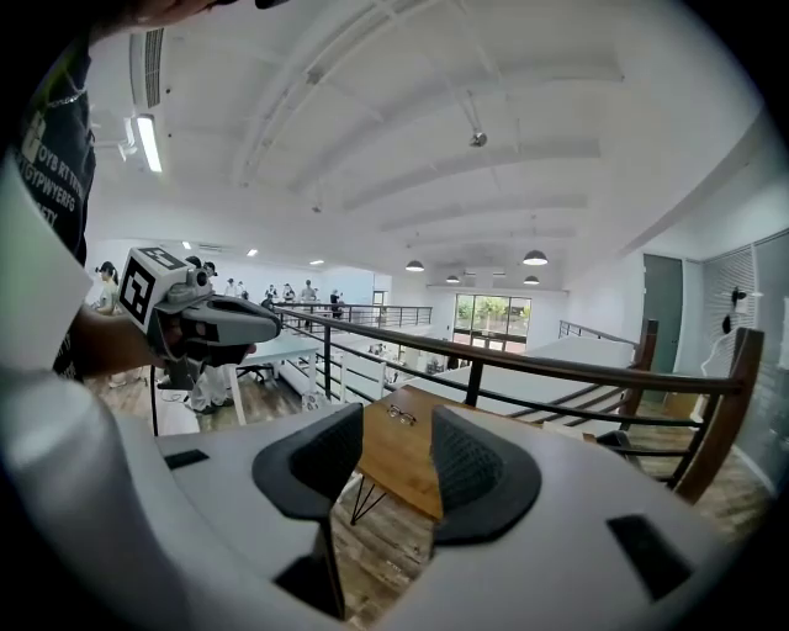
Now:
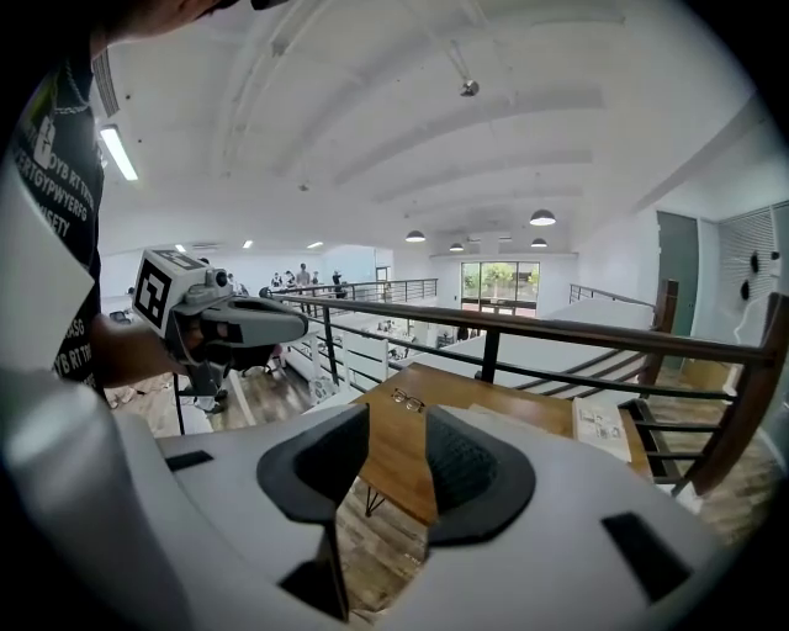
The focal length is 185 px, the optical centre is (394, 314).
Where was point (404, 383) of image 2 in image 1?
[398, 401]
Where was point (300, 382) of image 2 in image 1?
[292, 395]
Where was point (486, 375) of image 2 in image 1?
[471, 401]
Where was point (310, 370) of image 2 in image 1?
[303, 384]
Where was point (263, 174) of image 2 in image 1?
[279, 189]
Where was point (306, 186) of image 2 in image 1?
[318, 208]
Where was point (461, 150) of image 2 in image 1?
[465, 191]
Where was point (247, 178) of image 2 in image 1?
[263, 190]
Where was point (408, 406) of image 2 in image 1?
[402, 420]
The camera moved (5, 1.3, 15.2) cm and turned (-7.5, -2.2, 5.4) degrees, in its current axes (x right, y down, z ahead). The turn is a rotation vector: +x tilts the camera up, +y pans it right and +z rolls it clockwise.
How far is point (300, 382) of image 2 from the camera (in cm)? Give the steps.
Same point in image 1: (292, 395)
Lens distortion: too large to triangulate
Depth by eye ≈ 214.0 cm
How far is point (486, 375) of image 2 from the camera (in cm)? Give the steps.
Same point in image 1: (471, 401)
Lens distortion: too large to triangulate
Depth by eye ≈ 81.9 cm
